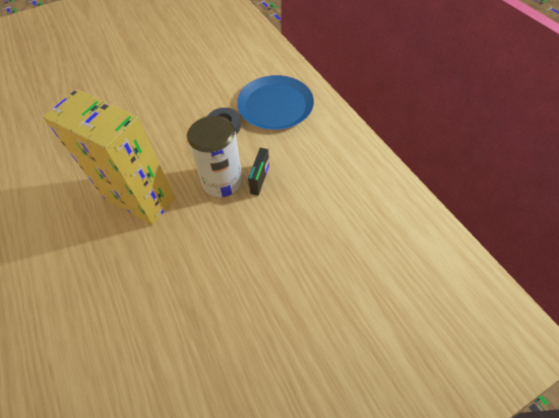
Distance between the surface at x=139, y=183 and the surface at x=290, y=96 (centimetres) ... 34.3
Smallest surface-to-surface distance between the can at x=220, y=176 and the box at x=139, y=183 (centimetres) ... 4.6
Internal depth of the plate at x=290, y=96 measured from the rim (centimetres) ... 1.0
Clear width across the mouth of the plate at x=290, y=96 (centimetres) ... 14.0
